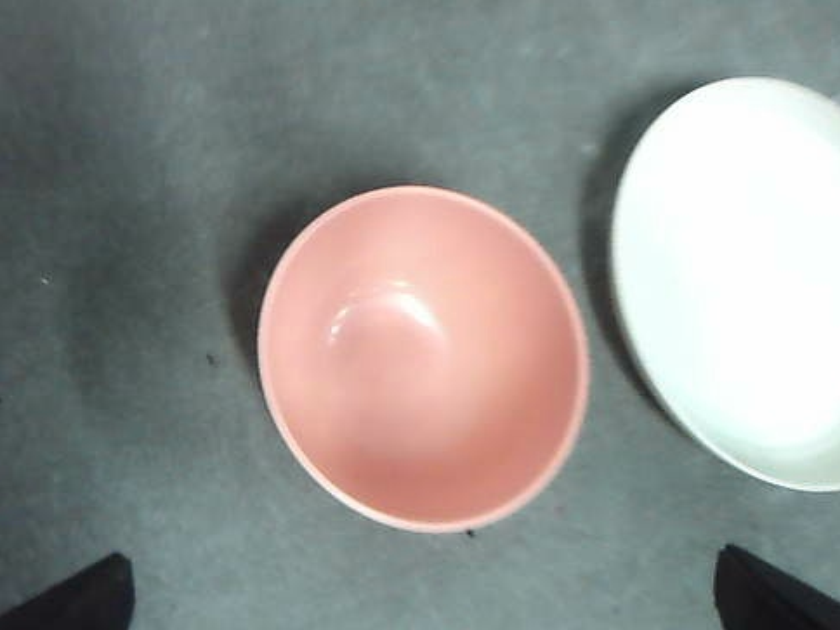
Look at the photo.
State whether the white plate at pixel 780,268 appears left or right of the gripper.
right
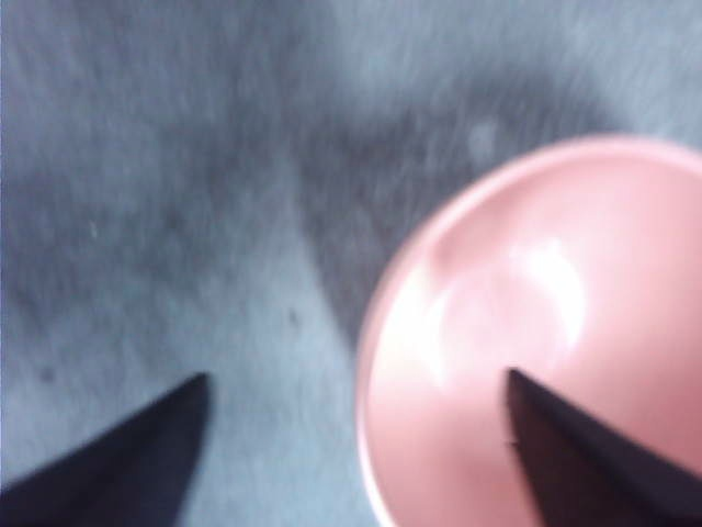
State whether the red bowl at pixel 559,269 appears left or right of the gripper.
right
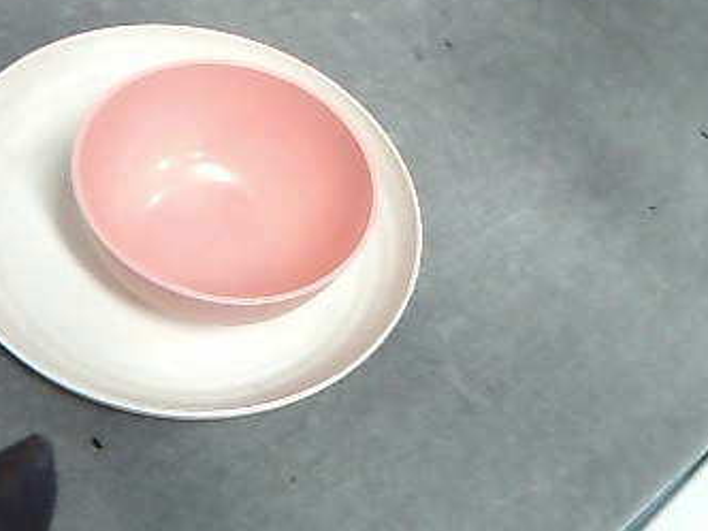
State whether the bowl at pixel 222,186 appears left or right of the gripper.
left
